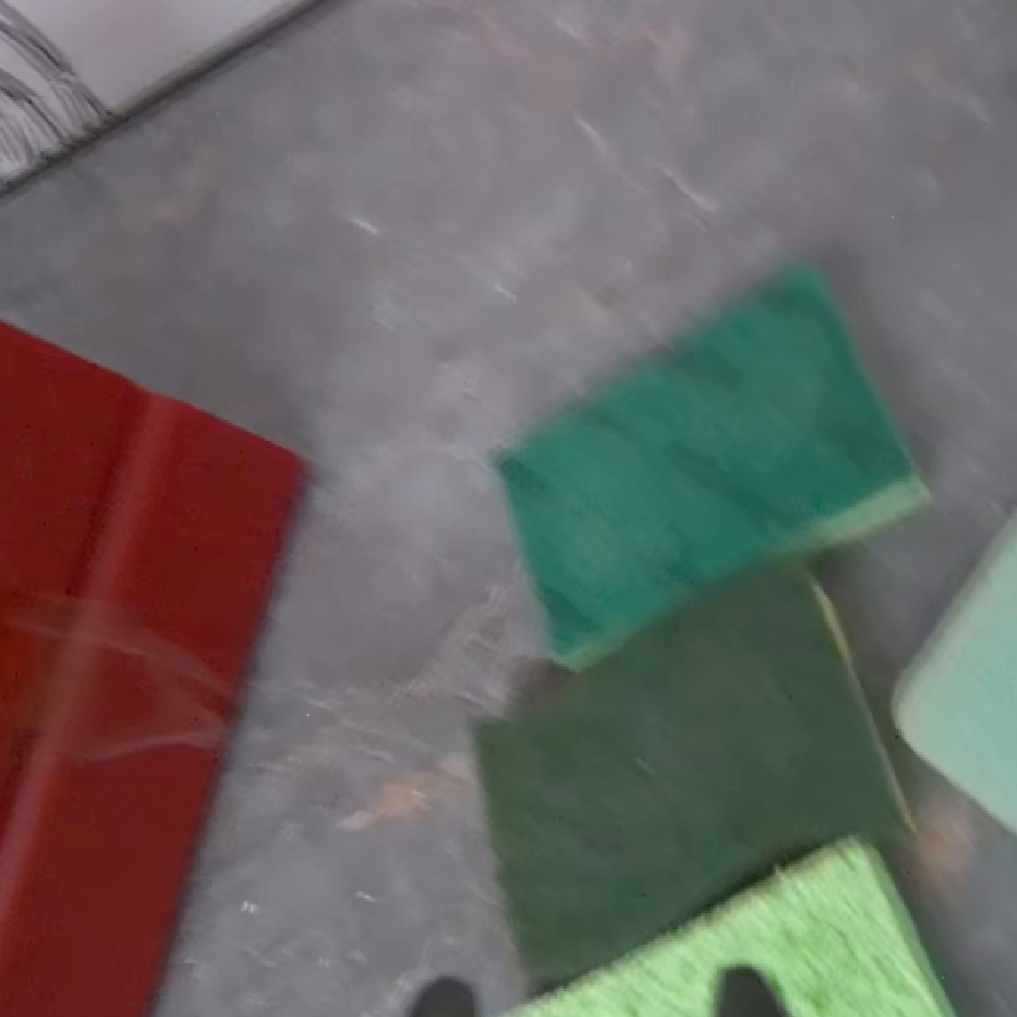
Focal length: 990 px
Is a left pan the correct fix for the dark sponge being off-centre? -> No
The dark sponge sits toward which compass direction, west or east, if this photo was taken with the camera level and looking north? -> East
